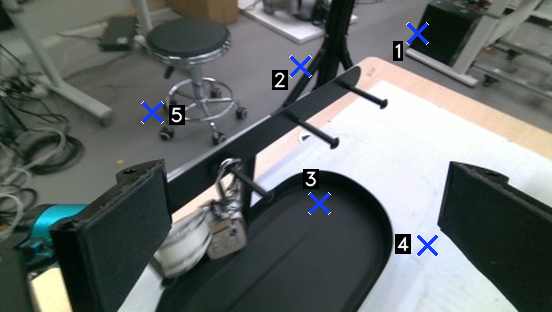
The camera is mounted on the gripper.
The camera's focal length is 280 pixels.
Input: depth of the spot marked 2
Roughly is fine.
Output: 1.8 metres
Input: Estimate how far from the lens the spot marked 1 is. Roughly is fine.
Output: 1.9 metres
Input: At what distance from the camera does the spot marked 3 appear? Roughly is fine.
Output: 0.4 metres
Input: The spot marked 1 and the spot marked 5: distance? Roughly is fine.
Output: 1.8 metres
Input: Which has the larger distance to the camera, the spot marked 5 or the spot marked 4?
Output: the spot marked 5
